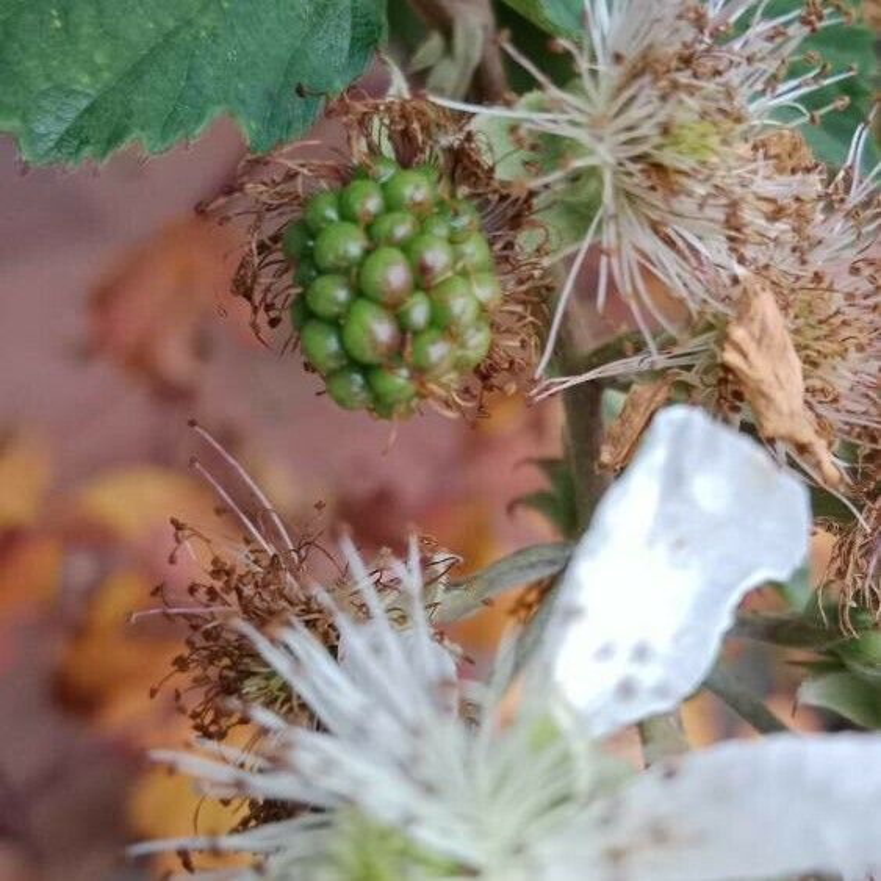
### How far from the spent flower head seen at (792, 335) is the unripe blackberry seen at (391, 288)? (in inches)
0.9

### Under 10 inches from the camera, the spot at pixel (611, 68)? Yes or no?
Yes.

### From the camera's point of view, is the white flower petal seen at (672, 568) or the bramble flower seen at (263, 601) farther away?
bramble flower

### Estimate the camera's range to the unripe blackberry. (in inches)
4.1

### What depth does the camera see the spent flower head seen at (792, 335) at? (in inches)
4.6

